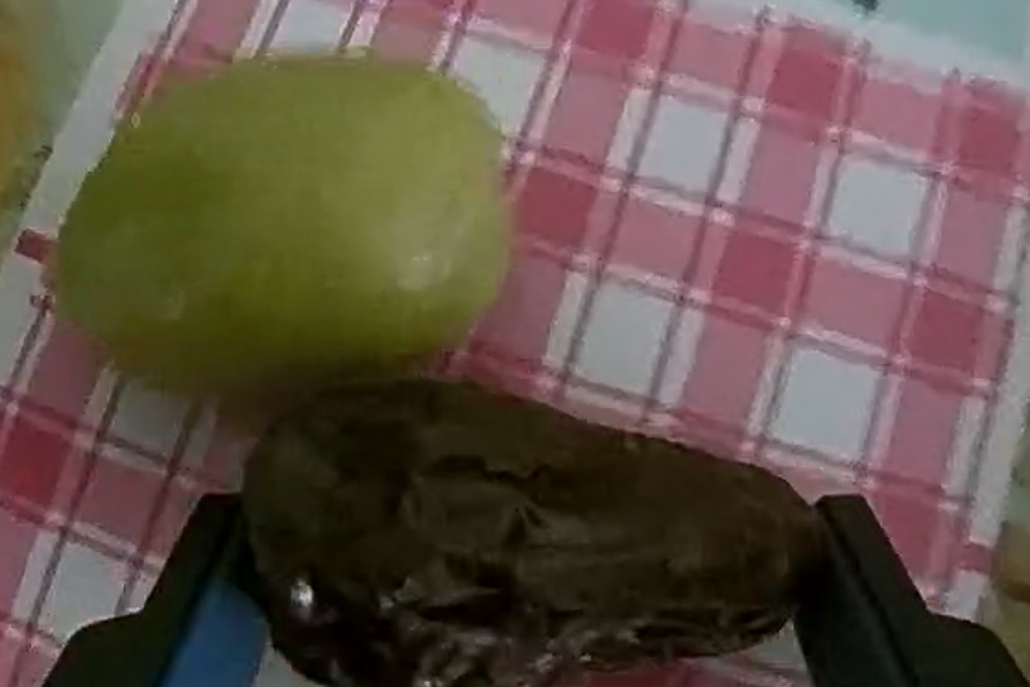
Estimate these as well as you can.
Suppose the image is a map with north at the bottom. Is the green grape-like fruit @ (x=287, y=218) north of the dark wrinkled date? no
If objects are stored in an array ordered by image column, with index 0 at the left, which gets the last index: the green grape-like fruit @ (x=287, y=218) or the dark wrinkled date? the dark wrinkled date
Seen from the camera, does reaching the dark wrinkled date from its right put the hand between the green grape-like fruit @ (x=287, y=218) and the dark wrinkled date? no
